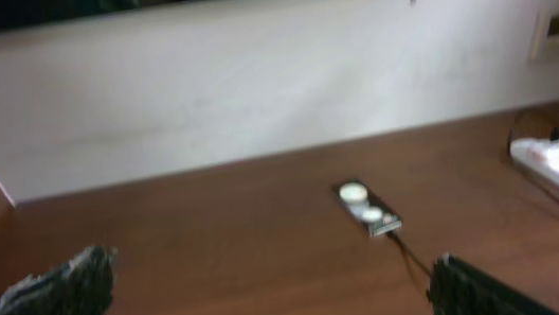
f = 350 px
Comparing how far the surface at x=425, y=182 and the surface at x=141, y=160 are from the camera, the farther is the surface at x=141, y=160.
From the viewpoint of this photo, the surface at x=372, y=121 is 91.8 cm away.
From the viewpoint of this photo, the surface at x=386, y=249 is 57.9 cm away.
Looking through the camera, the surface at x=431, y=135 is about 89.6 cm away.
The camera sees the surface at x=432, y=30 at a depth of 82.5 cm.
